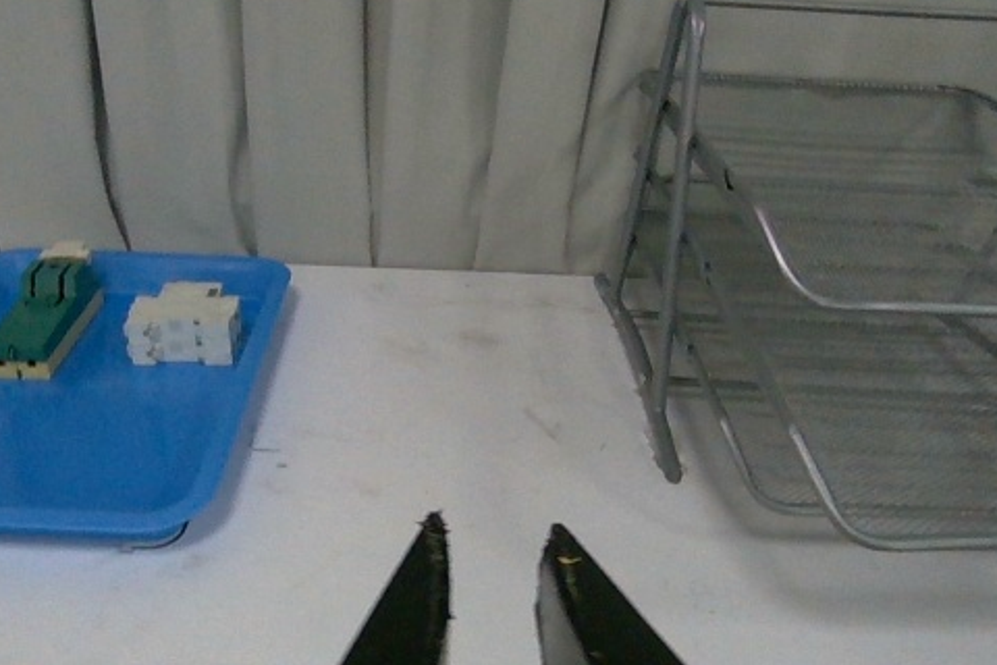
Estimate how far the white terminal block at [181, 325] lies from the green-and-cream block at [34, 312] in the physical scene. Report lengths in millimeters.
113
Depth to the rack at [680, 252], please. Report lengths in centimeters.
52.5
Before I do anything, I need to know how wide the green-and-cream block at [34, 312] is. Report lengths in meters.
0.051
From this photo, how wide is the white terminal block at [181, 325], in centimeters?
8.1
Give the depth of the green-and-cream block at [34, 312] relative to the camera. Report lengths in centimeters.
60.6
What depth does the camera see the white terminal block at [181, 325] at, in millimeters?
595
